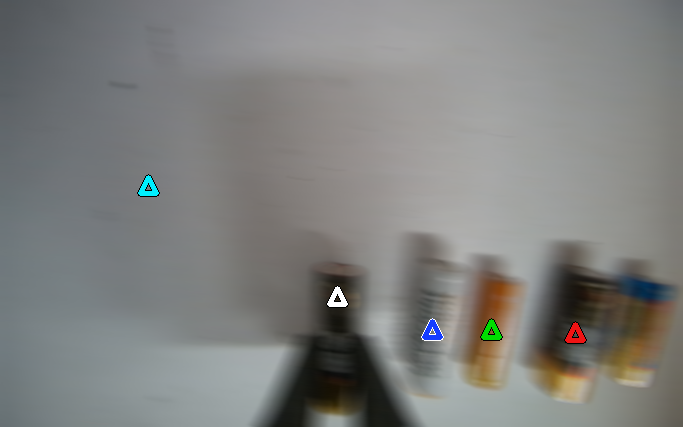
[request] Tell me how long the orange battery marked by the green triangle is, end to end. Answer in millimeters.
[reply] 45
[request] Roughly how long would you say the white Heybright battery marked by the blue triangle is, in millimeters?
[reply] 50
